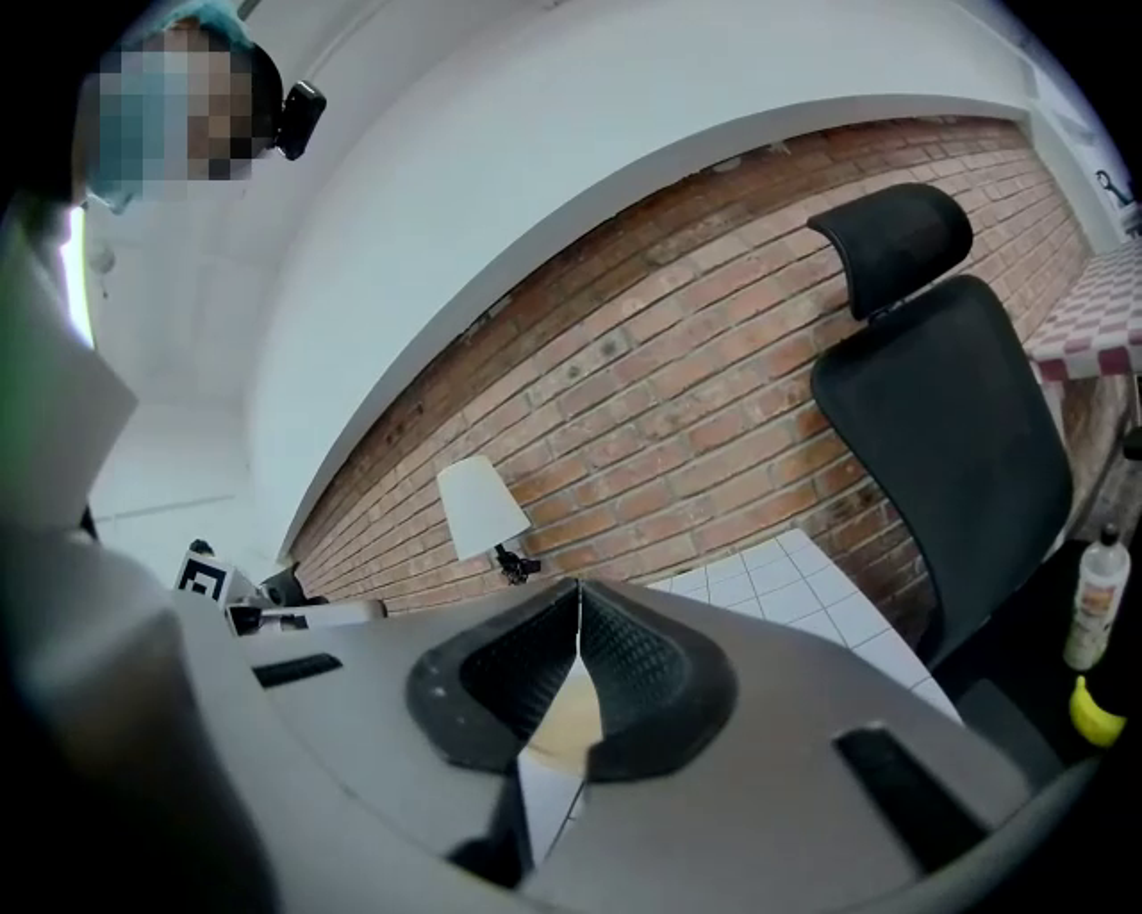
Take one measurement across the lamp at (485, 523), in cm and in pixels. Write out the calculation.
Physical size: about 14.5 cm
Edge pixels: (450, 535), (521, 511)
Size in the image = sqrt((521 - 450)^2 + (535 - 511)^2) = 75 px
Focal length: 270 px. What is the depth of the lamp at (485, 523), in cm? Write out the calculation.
Depth = focal length * physical size / size in the image = 270 * 14.5 / 75 = 52.2 cm
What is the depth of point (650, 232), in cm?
45.4
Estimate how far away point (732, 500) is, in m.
0.451
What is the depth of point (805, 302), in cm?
36.9
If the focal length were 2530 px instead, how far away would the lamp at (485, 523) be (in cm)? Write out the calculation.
Depth = focal length * physical size / size in the image = 2530 * 14.5 / 75 = 489.1 cm
